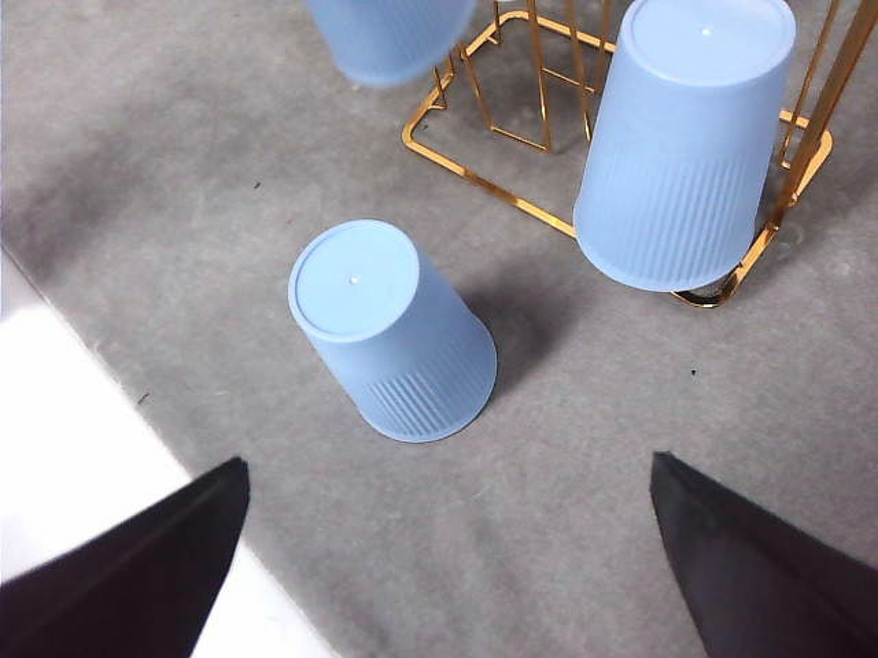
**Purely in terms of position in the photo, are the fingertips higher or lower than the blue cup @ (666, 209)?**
lower

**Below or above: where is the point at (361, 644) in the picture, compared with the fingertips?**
below

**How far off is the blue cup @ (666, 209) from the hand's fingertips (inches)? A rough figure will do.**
7

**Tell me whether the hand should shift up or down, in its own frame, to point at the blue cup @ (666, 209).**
up

